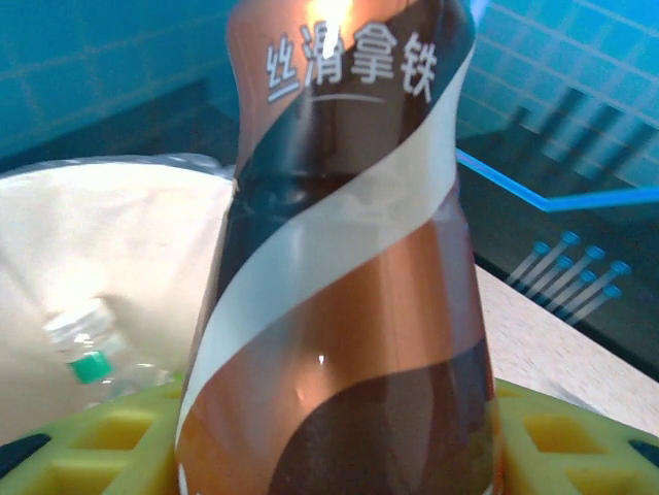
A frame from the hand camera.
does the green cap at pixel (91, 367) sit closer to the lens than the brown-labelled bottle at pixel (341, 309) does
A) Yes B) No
B
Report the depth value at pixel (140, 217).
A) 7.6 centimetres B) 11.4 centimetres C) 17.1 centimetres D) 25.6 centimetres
D
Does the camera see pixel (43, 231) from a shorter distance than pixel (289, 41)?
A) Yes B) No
B
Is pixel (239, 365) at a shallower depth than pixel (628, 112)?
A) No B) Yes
B
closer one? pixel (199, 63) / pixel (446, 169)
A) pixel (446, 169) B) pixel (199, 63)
A
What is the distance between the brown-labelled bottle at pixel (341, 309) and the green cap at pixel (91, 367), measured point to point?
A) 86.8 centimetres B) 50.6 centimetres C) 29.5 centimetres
C
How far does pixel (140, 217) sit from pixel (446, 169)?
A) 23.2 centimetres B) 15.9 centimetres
A
